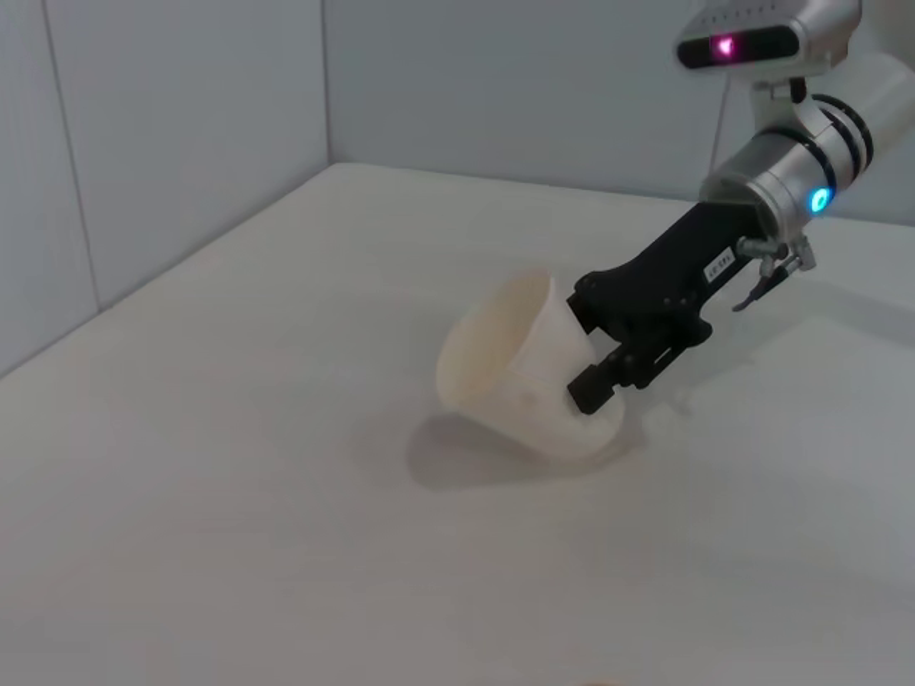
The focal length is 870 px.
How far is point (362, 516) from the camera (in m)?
0.43
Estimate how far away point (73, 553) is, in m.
0.40
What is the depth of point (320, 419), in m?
0.50
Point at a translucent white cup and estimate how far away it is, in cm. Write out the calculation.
Pixel: (493, 350)
Edge pixels: (477, 308), (570, 460)
Size in the image = √((570 - 477)² + (460 - 308)²) = 178 px
True size ≈ 9.8 cm
Distance from the camera = focal length × true size / size in the image = 870 × 9.8 / 178 = 47.9 cm
